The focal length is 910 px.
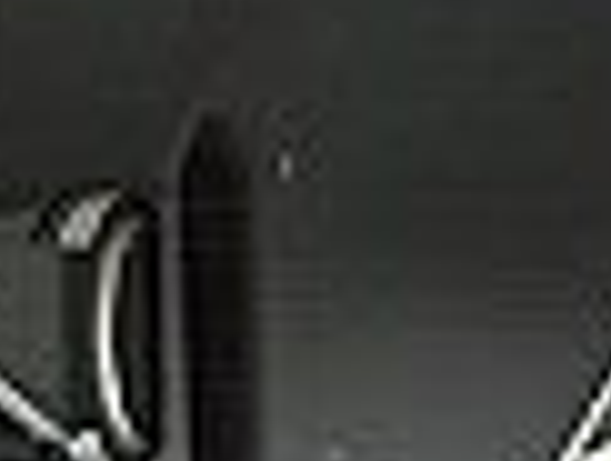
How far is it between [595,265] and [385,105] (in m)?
0.11

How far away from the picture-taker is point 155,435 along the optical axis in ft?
1.26

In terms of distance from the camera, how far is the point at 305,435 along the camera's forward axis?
1.341 ft

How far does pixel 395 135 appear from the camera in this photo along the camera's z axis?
426 mm

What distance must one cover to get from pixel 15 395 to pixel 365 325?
16.3 centimetres

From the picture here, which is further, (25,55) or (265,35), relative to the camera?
(25,55)

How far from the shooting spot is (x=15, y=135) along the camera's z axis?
0.51 m

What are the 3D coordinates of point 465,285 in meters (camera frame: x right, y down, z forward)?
(0.067, 0.023, 0.412)

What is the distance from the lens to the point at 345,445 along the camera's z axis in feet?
1.33

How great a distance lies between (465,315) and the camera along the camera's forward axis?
0.41 metres

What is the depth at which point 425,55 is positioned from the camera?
1.412 ft

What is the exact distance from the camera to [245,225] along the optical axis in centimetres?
42.6

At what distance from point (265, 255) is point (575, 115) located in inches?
5.80

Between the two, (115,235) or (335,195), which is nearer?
(115,235)

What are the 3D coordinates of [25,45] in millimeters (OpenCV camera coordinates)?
(-168, -113, 523)

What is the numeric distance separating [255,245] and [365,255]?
0.05 m

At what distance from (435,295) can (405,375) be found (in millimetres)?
37

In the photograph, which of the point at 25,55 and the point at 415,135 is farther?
the point at 25,55

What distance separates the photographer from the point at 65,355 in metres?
0.34

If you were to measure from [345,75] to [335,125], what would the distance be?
0.03 metres

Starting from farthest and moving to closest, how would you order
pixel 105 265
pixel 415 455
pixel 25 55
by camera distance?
pixel 25 55
pixel 415 455
pixel 105 265

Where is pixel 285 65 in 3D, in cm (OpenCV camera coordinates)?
(-1.0, -8.0, 43.8)

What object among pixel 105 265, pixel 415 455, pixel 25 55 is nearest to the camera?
pixel 105 265
